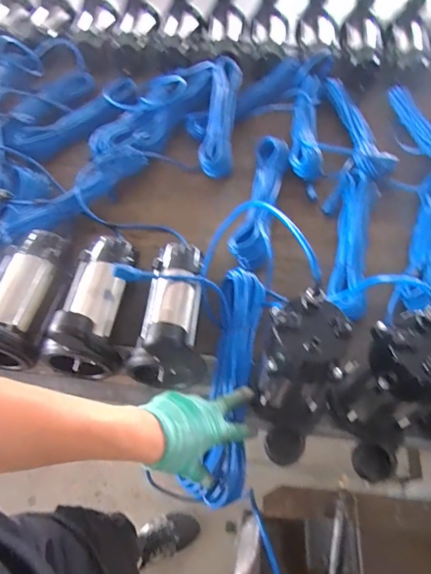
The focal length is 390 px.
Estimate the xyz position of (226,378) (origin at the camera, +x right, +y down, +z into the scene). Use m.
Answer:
(0.017, 0.145, 0.626)

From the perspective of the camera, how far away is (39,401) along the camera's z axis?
41.0 centimetres

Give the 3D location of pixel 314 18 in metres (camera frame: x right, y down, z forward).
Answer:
(0.273, -0.739, 1.080)

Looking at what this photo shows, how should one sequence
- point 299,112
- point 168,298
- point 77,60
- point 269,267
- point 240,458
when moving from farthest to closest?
point 77,60, point 299,112, point 269,267, point 168,298, point 240,458

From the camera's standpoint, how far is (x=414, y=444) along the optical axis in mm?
607

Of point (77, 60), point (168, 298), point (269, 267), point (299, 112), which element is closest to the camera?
point (168, 298)

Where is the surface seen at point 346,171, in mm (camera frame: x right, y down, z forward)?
(281, -247, 844)

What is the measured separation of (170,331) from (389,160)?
0.61 meters

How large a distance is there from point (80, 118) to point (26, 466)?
2.663ft

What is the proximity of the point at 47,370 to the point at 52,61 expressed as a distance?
2.934ft

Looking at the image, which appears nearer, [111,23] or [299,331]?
[299,331]

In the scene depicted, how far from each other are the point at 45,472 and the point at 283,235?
3.523 feet

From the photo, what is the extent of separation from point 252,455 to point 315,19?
1.24m

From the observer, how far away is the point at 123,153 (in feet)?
2.79

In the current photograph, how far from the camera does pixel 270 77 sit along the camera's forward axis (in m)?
1.00

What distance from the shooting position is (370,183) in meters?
0.83

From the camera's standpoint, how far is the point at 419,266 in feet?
2.33

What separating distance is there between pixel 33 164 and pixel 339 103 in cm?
70.6

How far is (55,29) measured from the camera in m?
1.16

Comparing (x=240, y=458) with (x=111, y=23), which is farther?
(x=111, y=23)

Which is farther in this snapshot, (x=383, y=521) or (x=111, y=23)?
(x=111, y=23)

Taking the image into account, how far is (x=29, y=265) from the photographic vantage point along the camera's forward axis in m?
0.67

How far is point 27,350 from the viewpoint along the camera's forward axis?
1.994 ft
